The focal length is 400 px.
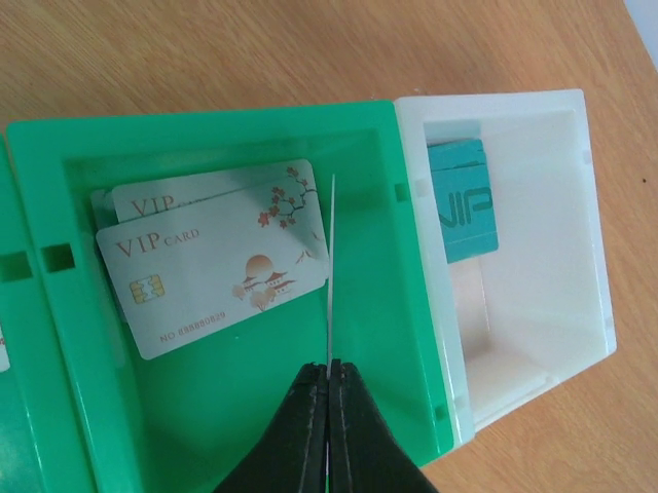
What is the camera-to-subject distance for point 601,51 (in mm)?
345

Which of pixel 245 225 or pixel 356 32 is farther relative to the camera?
pixel 356 32

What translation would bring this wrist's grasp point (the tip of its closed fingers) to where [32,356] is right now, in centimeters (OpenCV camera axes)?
(-7.4, -0.5, 0.4)

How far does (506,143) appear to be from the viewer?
0.236m

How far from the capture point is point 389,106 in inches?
5.91

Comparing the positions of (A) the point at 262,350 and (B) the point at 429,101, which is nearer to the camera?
(B) the point at 429,101

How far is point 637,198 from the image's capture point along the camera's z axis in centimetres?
37.0

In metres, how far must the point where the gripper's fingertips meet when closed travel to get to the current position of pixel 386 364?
0.087

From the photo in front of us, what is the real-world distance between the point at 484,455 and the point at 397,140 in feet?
0.796

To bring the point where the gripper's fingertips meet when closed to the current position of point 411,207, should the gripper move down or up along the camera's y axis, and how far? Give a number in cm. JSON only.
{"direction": "up", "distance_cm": 4.7}

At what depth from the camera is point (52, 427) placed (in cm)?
10.1

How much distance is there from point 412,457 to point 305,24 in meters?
0.223

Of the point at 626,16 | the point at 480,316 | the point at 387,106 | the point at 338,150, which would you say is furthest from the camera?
the point at 626,16

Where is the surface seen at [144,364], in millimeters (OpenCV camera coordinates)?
(-81, 54, 178)

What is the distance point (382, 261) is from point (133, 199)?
0.101 metres

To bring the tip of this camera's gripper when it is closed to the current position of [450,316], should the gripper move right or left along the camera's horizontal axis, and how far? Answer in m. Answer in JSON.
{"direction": "right", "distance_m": 0.049}

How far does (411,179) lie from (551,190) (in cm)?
11.3

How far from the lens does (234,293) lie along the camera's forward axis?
0.570 ft

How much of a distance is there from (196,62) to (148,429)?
0.174 m

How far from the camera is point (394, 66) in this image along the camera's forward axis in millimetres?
246

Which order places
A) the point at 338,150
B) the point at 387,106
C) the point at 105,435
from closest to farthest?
1. the point at 105,435
2. the point at 387,106
3. the point at 338,150

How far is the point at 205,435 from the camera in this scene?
19.2 centimetres

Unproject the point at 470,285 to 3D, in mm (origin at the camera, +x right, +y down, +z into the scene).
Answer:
(97, 28, 270)

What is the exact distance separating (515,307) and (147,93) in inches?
9.55

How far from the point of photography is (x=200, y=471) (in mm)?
191

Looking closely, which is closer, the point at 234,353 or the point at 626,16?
the point at 234,353

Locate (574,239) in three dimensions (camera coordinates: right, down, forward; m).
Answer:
(0.134, -0.002, 0.215)
